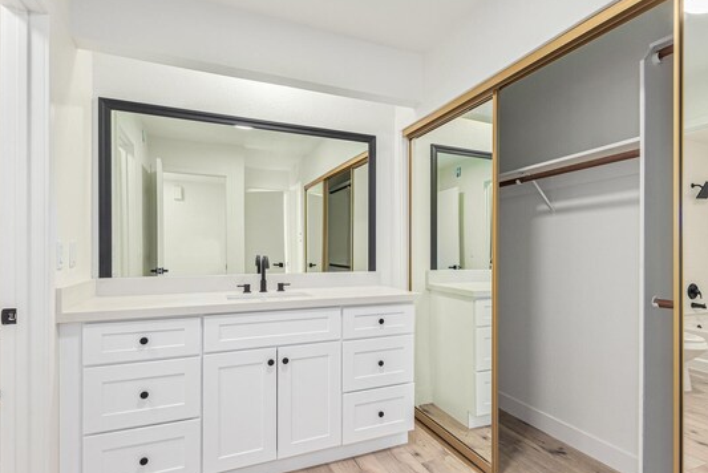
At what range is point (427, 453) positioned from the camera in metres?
2.24

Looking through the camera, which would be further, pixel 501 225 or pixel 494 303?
pixel 501 225

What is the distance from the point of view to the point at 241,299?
7.42 ft

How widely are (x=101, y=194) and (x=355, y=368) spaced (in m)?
1.65

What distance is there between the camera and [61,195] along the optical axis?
1747 mm

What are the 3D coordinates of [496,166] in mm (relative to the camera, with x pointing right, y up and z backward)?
(741, 361, -2024)

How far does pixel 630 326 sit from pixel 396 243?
146 centimetres

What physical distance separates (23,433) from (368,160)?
2276mm

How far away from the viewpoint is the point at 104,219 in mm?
2193

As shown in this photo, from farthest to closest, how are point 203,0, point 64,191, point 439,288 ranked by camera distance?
point 439,288
point 203,0
point 64,191

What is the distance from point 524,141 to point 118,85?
2.51 m

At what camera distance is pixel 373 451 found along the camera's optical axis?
2263mm

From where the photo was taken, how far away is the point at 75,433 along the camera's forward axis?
66.6 inches

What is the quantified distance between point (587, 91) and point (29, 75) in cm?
265

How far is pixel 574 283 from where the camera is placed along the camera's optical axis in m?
2.27

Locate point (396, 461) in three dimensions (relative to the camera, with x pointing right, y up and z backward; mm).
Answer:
(239, -1245, -2158)

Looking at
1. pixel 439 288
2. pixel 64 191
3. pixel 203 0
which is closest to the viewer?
pixel 64 191

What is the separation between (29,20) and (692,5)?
2.27 meters

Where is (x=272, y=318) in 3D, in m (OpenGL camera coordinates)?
(-0.40, -0.41, -2.02)

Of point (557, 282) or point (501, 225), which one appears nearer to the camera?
point (557, 282)

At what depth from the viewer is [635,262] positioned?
76.2 inches

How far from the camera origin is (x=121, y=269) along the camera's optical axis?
223 cm
